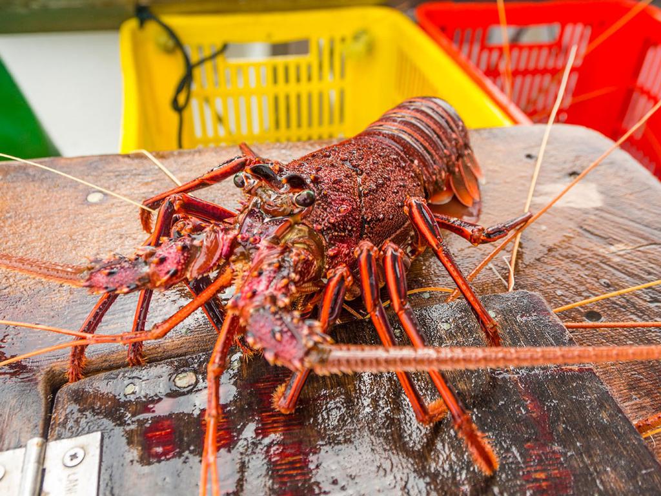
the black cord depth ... 80 centimetres
